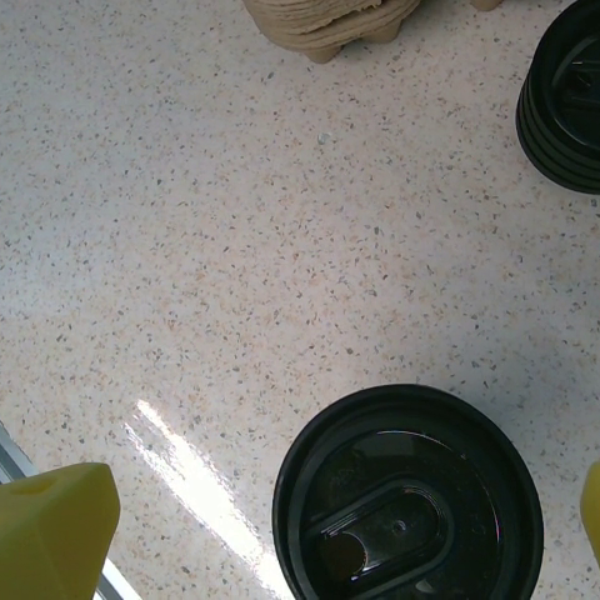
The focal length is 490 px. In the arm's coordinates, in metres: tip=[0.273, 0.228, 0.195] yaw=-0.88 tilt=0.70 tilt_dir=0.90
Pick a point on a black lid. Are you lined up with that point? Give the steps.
Black lid: pixel (406, 499)
Where the gripper would land, going straight down: (383, 458)
Offset right in the image ≈ 0.007 m
Offset up in the image ≈ -0.012 m
Image right, in the arm's axes = (cos(yaw), sin(yaw)) = (cos(-0.88), sin(-0.88)) = (0.637, -0.771)
Image up, in the arm's axes = (-sin(yaw), cos(yaw)) = (0.771, 0.637)
Move = offset right × image right + offset up × image up = 0.007 × (0.637, -0.771) + (-0.012) × (0.771, 0.637) = (-0.005, -0.013) m
Goal = tip + move = (0.273, 0.228) + (-0.005, -0.013) = (0.268, 0.215) m
Distance to move = √((-0.005)² + (-0.013)²) = 0.014 m
Lined up (within 0.02 m)? 0.014 < 0.02, so yes
